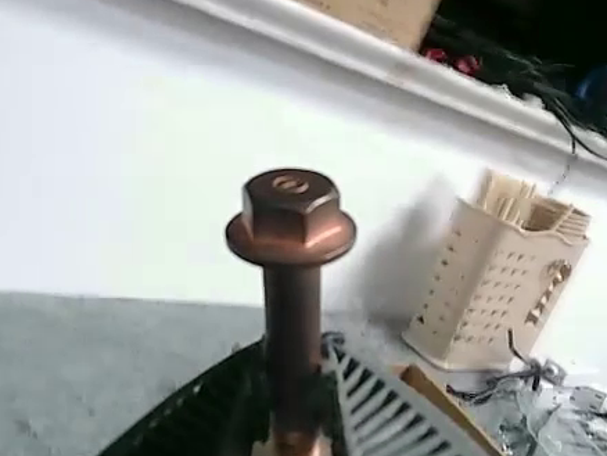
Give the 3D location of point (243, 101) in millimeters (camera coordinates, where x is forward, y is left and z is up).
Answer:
(511, 49, 102)

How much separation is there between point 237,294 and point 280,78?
20.0 cm

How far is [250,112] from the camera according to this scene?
0.52 meters

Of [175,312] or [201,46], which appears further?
[175,312]

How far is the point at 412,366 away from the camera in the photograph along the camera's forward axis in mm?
467

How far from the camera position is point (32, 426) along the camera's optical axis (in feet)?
1.10

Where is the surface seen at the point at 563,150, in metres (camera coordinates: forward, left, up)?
(0.750, -0.307, 0.091)

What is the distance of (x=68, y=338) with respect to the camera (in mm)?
437

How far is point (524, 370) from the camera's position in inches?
25.91

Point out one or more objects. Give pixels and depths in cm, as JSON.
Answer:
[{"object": "bolt", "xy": [291, 229], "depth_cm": 10.1}]

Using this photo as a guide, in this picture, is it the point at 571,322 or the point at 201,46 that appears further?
the point at 571,322

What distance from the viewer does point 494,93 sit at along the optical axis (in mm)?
629

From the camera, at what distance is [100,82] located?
1.469 ft

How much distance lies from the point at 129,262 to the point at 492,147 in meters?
0.41

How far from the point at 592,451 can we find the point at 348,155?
352 millimetres

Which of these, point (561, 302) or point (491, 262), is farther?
point (561, 302)

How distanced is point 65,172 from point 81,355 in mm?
134

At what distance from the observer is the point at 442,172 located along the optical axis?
2.180 ft
